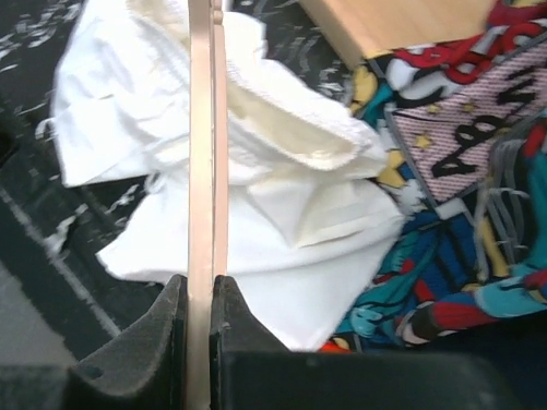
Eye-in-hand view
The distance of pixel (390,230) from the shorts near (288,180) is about 0.108 m.
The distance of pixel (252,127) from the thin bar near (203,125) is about 0.282 m.
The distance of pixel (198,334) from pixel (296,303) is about 0.352 m.
